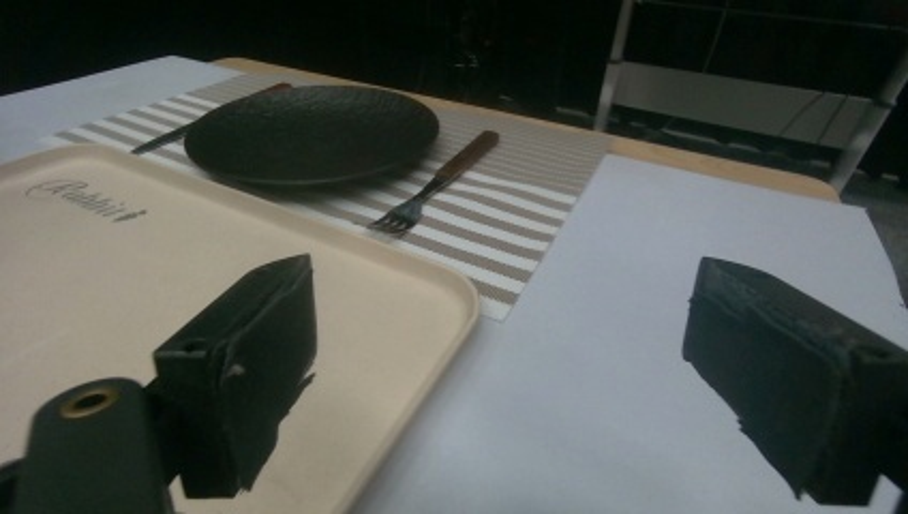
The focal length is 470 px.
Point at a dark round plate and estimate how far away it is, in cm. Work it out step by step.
Position in the image: (313, 133)
Endpoints: (187, 135), (435, 135)
Apparent size = 435 − 187 = 248 px
Physical size ≈ 20.0 cm
Distance from the camera = focal length × physical size / apparent size = 470 × 20.0 / 248 = 37.9 cm
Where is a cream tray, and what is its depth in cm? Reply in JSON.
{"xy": [129, 266], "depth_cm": 27.1}
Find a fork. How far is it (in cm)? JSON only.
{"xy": [431, 187], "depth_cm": 35.5}
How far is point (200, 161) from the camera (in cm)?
33.4
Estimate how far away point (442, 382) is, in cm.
21.8
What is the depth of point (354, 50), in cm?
154.3
